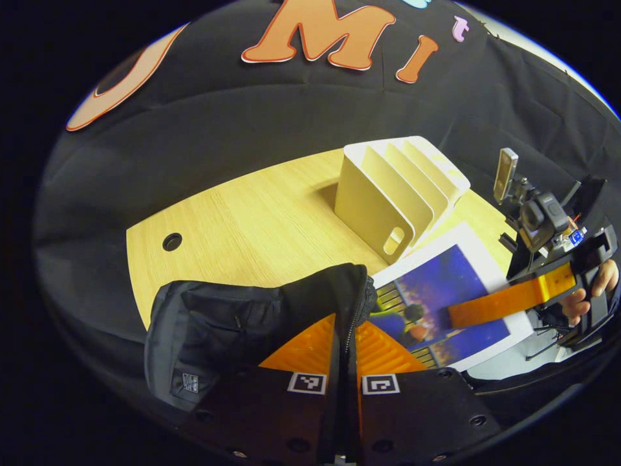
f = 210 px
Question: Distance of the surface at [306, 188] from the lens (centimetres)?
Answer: 59 centimetres.

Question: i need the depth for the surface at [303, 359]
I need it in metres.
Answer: 0.08 metres.

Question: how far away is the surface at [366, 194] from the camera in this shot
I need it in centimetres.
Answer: 40 centimetres.

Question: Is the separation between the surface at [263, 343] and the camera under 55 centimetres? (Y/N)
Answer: Y.

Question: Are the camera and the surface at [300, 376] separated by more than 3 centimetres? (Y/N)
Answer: Y.

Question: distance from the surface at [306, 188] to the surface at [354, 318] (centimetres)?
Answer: 52 centimetres.

